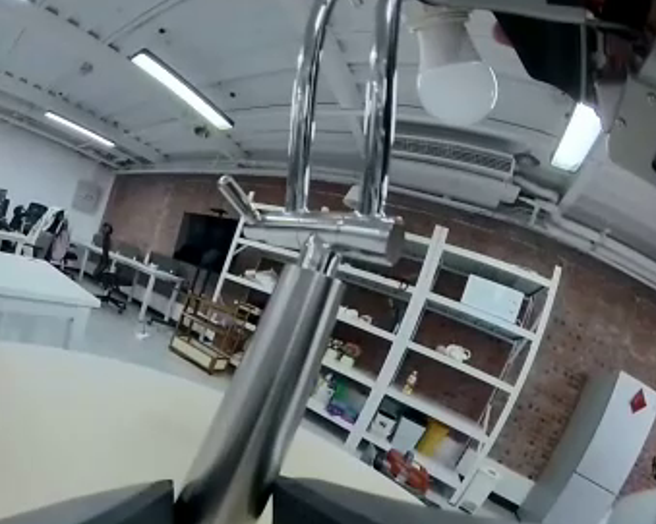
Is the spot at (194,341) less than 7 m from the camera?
yes
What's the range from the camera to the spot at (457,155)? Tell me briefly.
2.71 m, roughly.
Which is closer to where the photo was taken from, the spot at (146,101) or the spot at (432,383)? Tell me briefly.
The nearer one is the spot at (432,383).
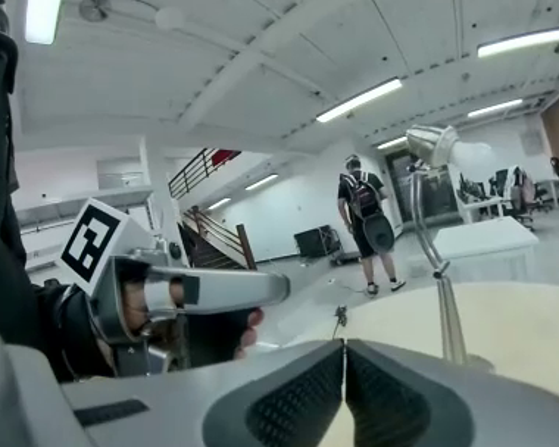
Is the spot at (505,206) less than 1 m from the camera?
no
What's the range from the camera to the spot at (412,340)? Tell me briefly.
0.46 m, roughly.
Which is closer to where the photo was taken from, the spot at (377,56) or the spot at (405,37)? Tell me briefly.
The nearer one is the spot at (405,37).
